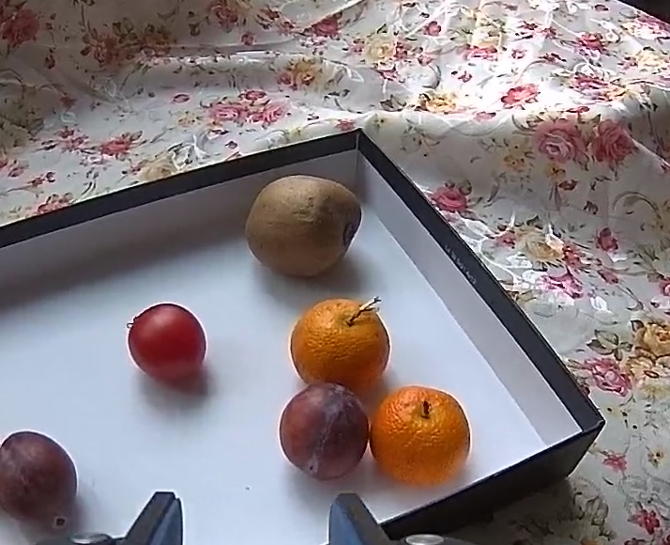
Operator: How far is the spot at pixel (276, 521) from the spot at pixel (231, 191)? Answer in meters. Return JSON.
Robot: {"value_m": 0.182}
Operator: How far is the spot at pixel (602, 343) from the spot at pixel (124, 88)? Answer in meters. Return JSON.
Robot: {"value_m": 0.379}
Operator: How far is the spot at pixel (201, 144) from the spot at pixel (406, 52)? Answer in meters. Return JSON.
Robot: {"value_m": 0.186}
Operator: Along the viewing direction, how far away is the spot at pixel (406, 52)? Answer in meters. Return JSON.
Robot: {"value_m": 0.527}
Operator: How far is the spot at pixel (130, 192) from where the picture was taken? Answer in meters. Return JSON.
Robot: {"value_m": 0.347}
